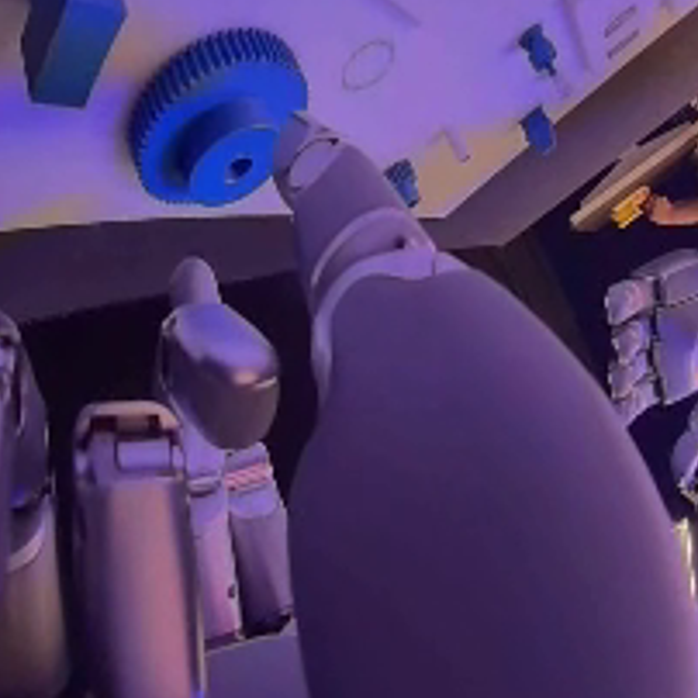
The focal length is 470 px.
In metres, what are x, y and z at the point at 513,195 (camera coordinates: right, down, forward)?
(0.187, -0.140, 0.504)

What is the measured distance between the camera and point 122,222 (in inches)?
7.07

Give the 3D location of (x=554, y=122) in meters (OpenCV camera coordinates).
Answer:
(0.169, -0.148, 0.347)

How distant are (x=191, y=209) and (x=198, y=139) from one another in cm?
7.5

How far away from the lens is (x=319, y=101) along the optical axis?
0.173m

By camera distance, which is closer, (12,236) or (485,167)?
(12,236)

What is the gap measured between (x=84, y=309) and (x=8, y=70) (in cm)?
15.1

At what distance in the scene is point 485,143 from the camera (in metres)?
0.308

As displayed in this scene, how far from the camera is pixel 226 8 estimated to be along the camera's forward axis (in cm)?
11.3

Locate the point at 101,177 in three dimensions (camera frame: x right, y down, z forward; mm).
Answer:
(-84, -48, 142)

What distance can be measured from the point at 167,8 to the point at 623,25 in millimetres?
254

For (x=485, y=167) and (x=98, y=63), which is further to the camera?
(x=485, y=167)

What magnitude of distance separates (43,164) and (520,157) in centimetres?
37.4

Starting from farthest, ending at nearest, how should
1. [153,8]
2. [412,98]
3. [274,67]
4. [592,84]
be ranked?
[592,84] > [412,98] > [274,67] > [153,8]

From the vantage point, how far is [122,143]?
0.135m

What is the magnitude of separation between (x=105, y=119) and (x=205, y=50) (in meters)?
0.035

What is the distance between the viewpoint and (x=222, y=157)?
0.134 metres

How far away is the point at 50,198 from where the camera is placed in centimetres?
13.4

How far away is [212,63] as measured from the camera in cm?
11.6

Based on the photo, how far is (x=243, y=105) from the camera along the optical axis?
5.10 inches

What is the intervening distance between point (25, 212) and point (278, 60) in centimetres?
9.3

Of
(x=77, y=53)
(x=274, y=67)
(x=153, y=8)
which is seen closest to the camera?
(x=77, y=53)

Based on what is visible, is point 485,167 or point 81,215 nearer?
point 81,215
